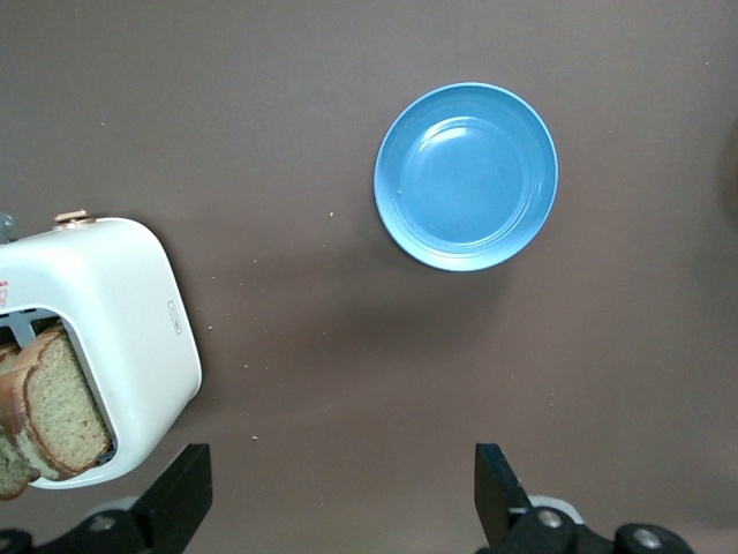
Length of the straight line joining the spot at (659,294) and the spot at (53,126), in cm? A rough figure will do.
From the spot at (659,294) to the spot at (53,126) it is 72 centimeters.
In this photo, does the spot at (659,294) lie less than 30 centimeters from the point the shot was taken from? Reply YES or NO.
NO
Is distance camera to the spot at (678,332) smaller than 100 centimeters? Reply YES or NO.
YES
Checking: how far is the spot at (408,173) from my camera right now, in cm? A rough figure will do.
The z-distance from the camera to the spot at (408,173) is 49 centimeters.
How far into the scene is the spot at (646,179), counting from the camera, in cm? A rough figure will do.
The camera depth at the spot at (646,179) is 51 centimeters.
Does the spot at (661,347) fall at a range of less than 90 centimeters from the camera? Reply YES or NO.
YES
